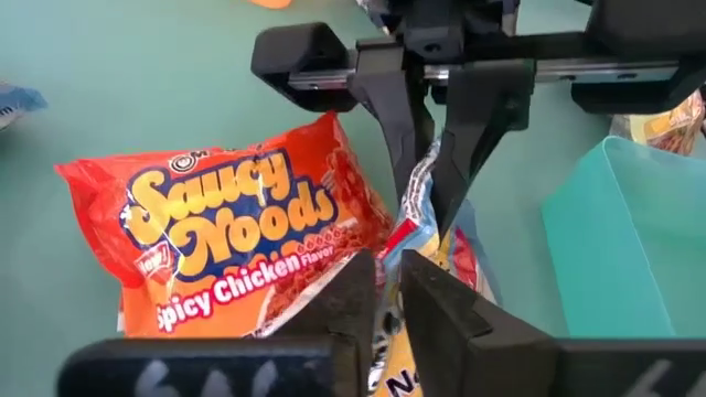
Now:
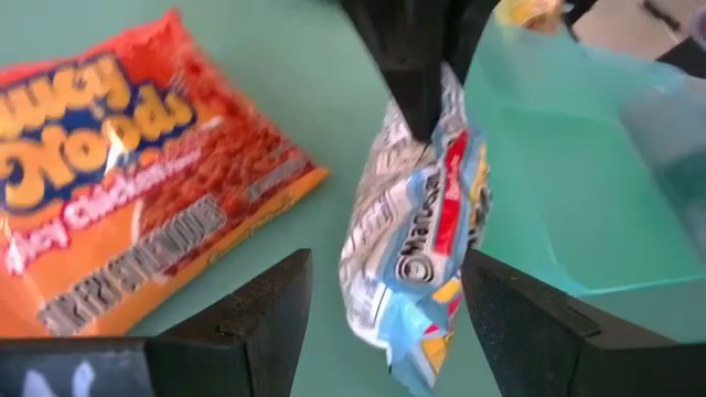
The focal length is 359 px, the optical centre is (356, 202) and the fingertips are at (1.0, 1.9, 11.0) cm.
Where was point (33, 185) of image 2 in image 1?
[199, 258]
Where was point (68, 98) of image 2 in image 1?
[243, 186]
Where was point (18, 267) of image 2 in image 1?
[167, 327]
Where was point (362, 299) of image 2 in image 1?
out of view
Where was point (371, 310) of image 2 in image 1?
out of view
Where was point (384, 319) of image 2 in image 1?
out of view
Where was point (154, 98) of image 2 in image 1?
[307, 194]
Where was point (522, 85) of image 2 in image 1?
[653, 202]
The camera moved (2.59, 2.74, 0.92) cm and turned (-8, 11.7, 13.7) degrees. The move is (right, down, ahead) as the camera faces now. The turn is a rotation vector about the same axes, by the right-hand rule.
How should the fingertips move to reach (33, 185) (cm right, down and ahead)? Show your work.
Same point in image 1: (199, 258)
Lens distortion: small
Corrected for the turn = (199, 258) rotated by (8, -11.7, -13.7) degrees = (121, 259)
Disparity in x = 121 - 33 = 88 px
Pixels from centre = 121 - 356 = -235 px
Depth = (focal length * move right - pixels from centre * move ahead) / disparity = (359 * 2.59 - (-235) * 0.92) / 88 = (929.81 - (-216.2)) / 88 = 1146.01 / 88 = 13.0 cm
Right of the camera: about -11.9 cm
Down from the camera: about -0.6 cm
Offset = (right, down, depth) - fingertips = (-11.9, -0.6, 13.0) - (1.0, 1.9, 11.0) = (-12.9, -2.5, 2.0) cm
Would the fingertips close on that exact spot? no
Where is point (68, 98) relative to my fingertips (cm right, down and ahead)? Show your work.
Same point in image 1: (243, 186)
Lens distortion: small
Corrected for the turn = (243, 186) rotated by (8, -11.7, -13.7) degrees = (147, 171)
Disparity in x = 147 - 68 = 79 px
Pixels from centre = 147 - 356 = -209 px
Depth = (focal length * move right - pixels from centre * move ahead) / disparity = (359 * 2.59 - (-209) * 0.92) / 79 = (929.81 - (-192.28)) / 79 = 1122.09 / 79 = 14.2 cm
Right of the camera = (x - centre x) * depth / focal length = (68 - 356) * 14.2 / 359 = -11.4 cm
Down from the camera = (y - centre y) * depth / focal length = (98 - 202) * 14.2 / 359 = -4.1 cm
Offset = (right, down, depth) - fingertips = (-11.4, -4.1, 14.2) - (1.0, 1.9, 11.0) = (-12.4, -6.0, 3.2) cm
Would the fingertips close on that exact spot? no
